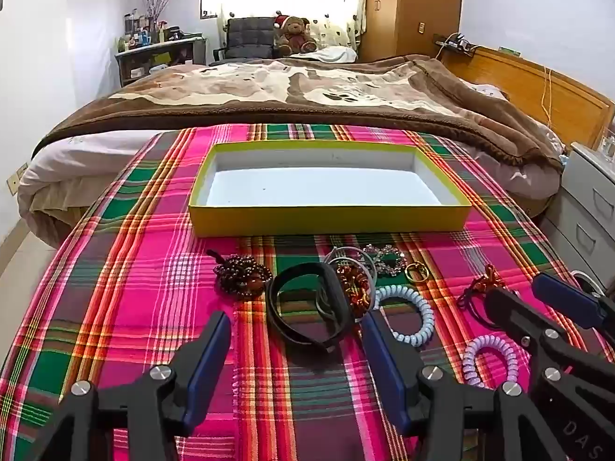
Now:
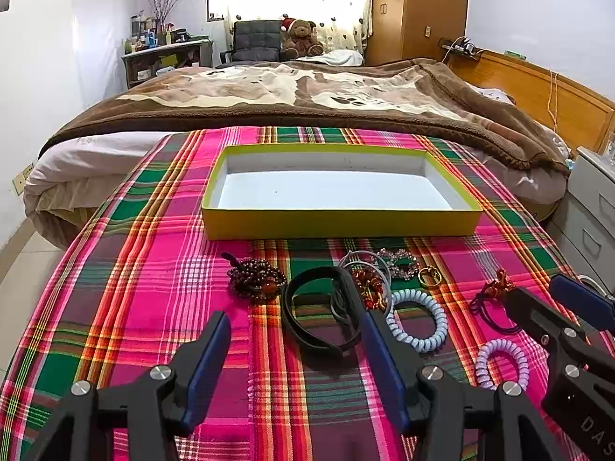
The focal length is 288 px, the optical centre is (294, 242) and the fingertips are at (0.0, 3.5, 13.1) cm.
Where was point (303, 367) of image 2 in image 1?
[287, 363]
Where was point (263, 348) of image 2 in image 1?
[248, 344]
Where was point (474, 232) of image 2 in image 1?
[463, 228]
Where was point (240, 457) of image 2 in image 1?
[224, 451]
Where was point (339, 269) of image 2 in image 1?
[324, 265]
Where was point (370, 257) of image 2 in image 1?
[356, 253]
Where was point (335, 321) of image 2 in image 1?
[320, 317]
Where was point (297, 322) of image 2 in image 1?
[282, 318]
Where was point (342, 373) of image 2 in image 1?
[326, 368]
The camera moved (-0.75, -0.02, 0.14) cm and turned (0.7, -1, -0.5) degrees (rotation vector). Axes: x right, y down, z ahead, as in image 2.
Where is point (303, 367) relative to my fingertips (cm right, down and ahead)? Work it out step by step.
In image 1: (287, 363)
Lens distortion: too large to triangulate
Estimated depth ≈ 16.9 cm
Right of the camera ≈ 0.6 cm
Down from the camera ≈ 7.9 cm
Offset = (right, down, depth) - fingertips = (0.6, 7.9, 16.9) - (0.0, 3.5, 13.1) = (0.6, 4.4, 3.8) cm
Would closing now pinch that exact spot? no
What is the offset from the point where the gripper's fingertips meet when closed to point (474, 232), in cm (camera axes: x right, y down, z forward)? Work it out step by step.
In image 1: (463, 228)
Lens distortion: too large to triangulate
Estimated depth ≈ 27.4 cm
Right of the camera ≈ 19.9 cm
Down from the camera ≈ -1.1 cm
Offset = (right, down, depth) - fingertips = (19.9, -1.1, 27.4) - (0.0, 3.5, 13.1) = (19.9, -4.6, 14.3) cm
Would closing now pinch that exact spot? no
